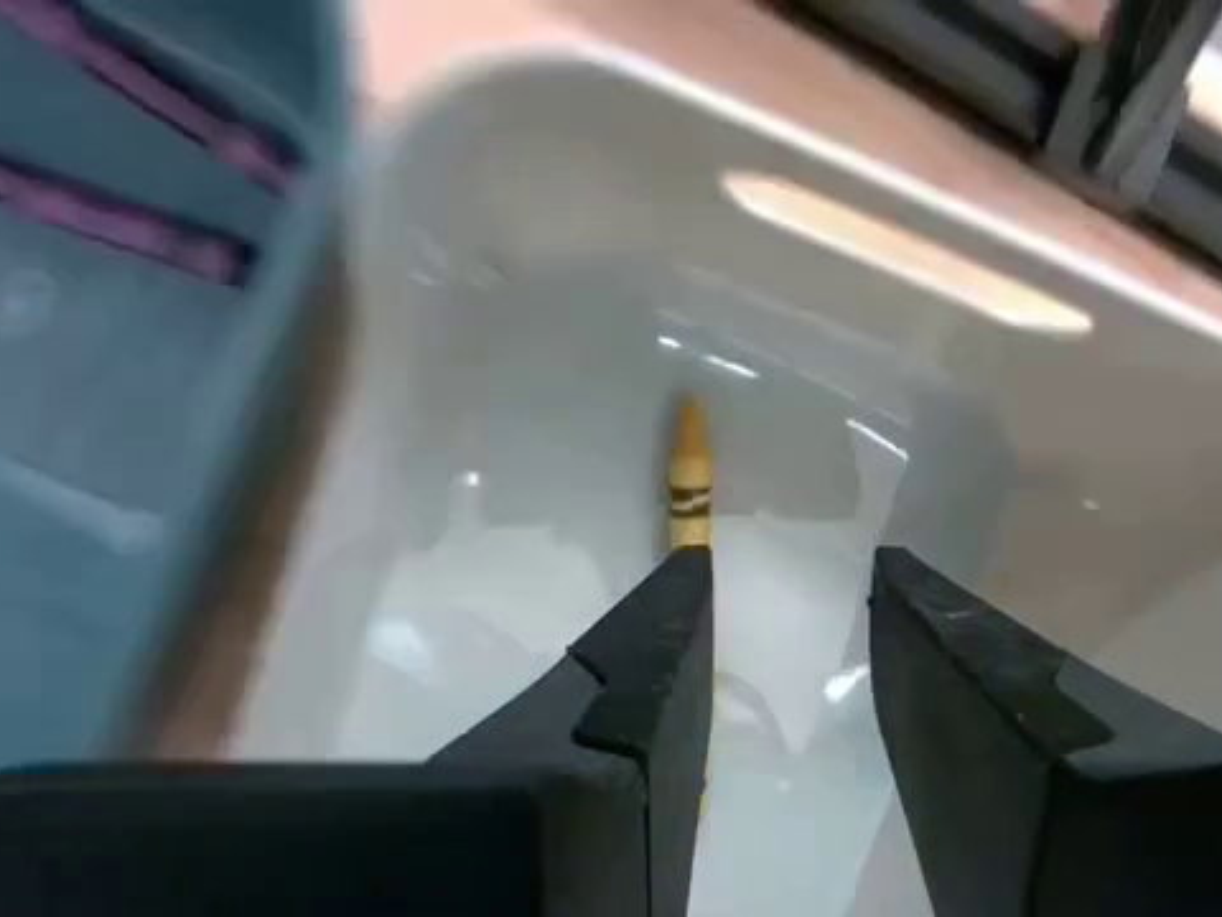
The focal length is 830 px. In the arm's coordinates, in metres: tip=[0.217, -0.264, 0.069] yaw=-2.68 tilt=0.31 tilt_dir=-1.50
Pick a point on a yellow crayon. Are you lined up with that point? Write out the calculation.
Yellow crayon: at (686, 477)
Going straight down, the gripper lands at: (740, 514)
Offset right in the image ≈ -0.013 m
Offset up in the image ≈ 0.008 m
Image right, in the arm's axes = (cos(yaw), sin(yaw)) = (cos(-2.68), sin(-2.68)) = (-0.895, -0.445)
Image up, in the arm's axes = (-sin(yaw), cos(yaw)) = (0.445, -0.895)
Move = offset right · image right + offset up · image up = -0.013 · (-0.895, -0.445) + 0.008 · (0.445, -0.895) = (0.015, -0.001) m
Goal = tip + move = (0.217, -0.264) + (0.015, -0.001) = (0.232, -0.265) m
Distance to move = √(0.015² + (-0.001)²) = 0.015 m
Lined up (within 0.02 m)? 0.015 < 0.02, so yes
